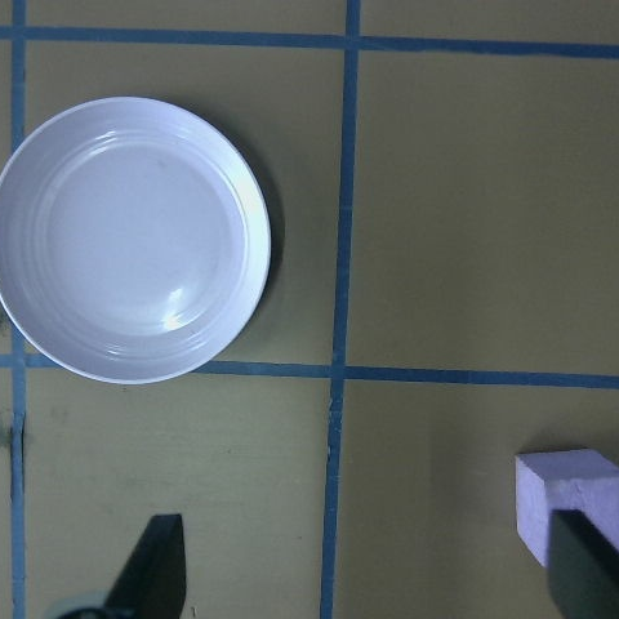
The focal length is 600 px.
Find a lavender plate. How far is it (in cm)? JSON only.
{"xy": [130, 239], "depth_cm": 44.1}
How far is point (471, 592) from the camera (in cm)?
46.2
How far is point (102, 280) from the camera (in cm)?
44.4
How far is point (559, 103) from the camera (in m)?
0.431
